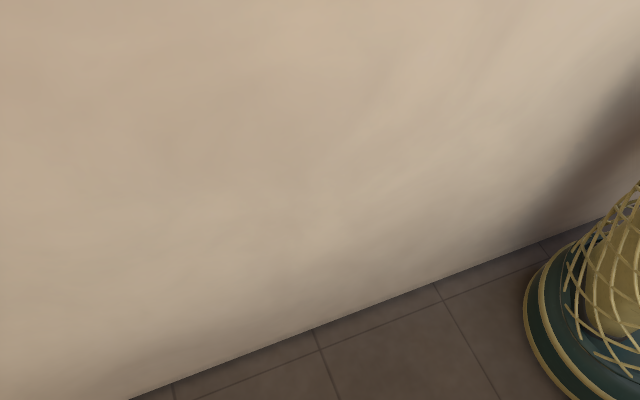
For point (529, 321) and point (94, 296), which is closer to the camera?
point (94, 296)

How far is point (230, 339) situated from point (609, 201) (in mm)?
1384

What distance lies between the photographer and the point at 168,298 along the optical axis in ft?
2.966

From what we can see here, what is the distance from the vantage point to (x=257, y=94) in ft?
1.856

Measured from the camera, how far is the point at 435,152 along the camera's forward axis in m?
0.850

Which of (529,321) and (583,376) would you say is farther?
(529,321)

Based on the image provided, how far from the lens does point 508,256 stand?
5.277 feet

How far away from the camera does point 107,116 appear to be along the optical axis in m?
0.507

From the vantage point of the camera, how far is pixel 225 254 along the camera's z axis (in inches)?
33.54

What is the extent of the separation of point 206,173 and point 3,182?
0.242 metres

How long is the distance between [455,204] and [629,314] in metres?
0.511

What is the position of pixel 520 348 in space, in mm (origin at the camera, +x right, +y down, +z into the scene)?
(641, 475, 1422)

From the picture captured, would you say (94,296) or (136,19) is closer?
(136,19)

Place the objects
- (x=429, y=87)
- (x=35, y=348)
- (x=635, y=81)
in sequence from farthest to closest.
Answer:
(x=635, y=81)
(x=35, y=348)
(x=429, y=87)

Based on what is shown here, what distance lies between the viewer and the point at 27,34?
40.5cm

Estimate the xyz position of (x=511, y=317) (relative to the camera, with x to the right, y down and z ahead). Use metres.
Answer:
(0.637, 0.391, 1.479)

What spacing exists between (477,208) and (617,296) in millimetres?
400

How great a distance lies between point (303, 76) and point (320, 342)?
1038mm

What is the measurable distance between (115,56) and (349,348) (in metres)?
1.171

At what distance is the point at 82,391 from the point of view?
3.667ft

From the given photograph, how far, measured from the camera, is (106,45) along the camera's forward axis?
0.441 metres

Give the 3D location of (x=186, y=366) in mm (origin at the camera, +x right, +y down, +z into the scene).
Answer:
(-380, 474, 1264)

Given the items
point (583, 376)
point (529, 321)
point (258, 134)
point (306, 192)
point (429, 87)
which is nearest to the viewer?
point (258, 134)
